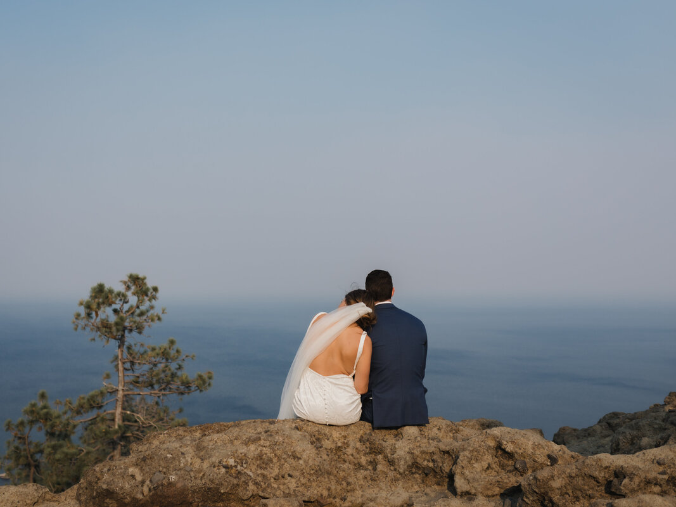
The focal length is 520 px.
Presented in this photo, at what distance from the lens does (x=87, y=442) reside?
17.5m

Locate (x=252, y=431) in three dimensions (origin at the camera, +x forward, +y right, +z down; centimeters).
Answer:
(474, -79, 165)

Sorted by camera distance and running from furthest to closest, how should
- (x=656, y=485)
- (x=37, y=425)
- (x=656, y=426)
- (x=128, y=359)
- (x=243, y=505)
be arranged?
(x=128, y=359) → (x=37, y=425) → (x=656, y=426) → (x=243, y=505) → (x=656, y=485)

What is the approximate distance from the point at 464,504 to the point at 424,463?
671 mm

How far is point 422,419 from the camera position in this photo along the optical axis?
5054 millimetres

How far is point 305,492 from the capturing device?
4.18 metres

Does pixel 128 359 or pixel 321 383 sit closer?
pixel 321 383

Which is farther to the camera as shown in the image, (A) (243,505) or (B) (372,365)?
(B) (372,365)

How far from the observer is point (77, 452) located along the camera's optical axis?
15.8 metres

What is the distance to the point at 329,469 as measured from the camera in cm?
440

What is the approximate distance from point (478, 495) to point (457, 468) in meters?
0.26

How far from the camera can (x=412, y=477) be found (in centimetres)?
452

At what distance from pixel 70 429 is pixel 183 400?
387 cm

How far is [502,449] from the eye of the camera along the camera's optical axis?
4.28 metres

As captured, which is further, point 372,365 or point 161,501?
point 372,365

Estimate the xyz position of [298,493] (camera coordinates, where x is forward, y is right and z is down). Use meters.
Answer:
(4.17, -0.32, 1.94)

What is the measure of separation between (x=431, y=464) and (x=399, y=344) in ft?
3.73

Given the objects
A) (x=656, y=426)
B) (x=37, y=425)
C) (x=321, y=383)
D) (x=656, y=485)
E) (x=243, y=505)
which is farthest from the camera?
(x=37, y=425)

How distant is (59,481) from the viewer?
50.5 ft

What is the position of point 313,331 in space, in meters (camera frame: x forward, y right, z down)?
(5.16, -0.25, 0.79)

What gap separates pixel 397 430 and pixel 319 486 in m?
1.06

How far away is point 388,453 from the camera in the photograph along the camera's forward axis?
15.3 feet

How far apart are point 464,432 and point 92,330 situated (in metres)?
16.4
